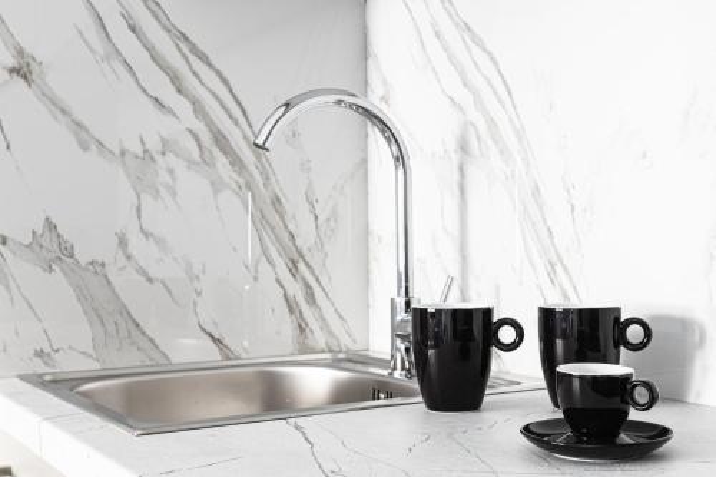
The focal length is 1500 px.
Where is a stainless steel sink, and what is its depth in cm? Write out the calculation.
Pixel: (239, 388)
Edge pixels: (25, 380), (540, 384)
Size in the image = sqrt((540 - 25)^2 + (384 - 380)^2) = 515 px
Physical size ≈ 64.8 cm
Distance from the camera = focal length * physical size / size in the image = 1500 * 64.8 / 515 = 188.7 cm
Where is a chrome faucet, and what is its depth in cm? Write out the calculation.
Pixel: (400, 206)
Edge pixels: (325, 89), (411, 376)
Size in the image = sqrt((411 - 325)^2 + (376 - 89)^2) = 300 px
Physical size ≈ 35.8 cm
Distance from the camera = focal length * physical size / size in the image = 1500 * 35.8 / 300 = 179.0 cm
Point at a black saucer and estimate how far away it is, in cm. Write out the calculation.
Pixel: (597, 451)
Edge pixels: (520, 431), (668, 441)
Size in the image = sqrt((668 - 520)^2 + (441 - 431)^2) = 148 px
Physical size ≈ 13.1 cm
Distance from the camera = focal length * physical size / size in the image = 1500 * 13.1 / 148 = 132.8 cm
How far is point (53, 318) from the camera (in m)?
1.858
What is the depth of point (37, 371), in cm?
184.6
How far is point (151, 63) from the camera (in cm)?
193.0
